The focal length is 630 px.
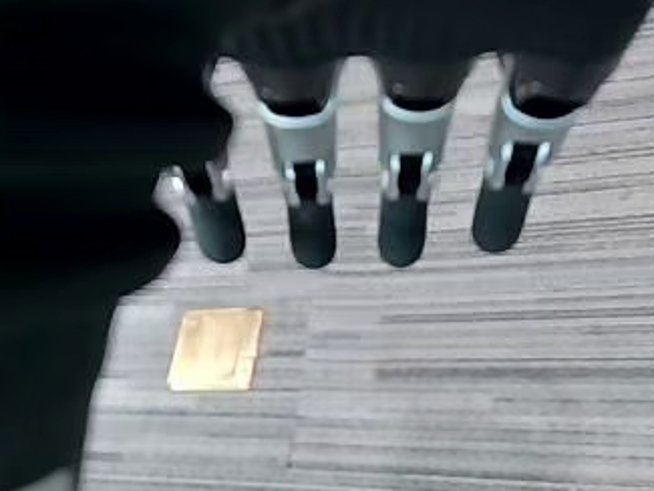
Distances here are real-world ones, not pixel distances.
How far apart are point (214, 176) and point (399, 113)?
0.057 metres

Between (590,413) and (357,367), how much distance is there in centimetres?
23.9

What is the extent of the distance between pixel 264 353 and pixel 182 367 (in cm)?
10.3

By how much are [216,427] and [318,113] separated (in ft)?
1.895

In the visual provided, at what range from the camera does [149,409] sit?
72.4cm

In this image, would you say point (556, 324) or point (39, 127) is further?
point (556, 324)

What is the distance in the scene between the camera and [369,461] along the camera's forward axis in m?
0.609

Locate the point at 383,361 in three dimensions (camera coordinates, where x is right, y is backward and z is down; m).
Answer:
(0.060, -0.662, 0.123)

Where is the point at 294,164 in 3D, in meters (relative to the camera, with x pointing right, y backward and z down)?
(-0.009, -0.180, -0.022)

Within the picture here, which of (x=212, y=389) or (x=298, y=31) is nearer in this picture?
(x=298, y=31)

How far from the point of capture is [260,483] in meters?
0.632

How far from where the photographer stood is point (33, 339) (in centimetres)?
6.5

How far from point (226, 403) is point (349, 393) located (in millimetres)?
143

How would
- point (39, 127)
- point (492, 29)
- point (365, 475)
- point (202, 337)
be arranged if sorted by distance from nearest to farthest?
point (39, 127) < point (492, 29) < point (365, 475) < point (202, 337)

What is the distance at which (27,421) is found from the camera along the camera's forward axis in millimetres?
66

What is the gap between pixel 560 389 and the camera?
0.590m

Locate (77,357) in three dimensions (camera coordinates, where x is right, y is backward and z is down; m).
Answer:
(-0.027, -0.070, 0.012)

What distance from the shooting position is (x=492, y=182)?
6.07 inches

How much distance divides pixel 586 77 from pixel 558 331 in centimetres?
56.9

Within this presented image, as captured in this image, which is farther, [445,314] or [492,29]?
[445,314]

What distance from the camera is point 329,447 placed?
2.067 feet

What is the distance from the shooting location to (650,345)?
23.19 inches

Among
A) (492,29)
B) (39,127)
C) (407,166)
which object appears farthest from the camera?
(407,166)
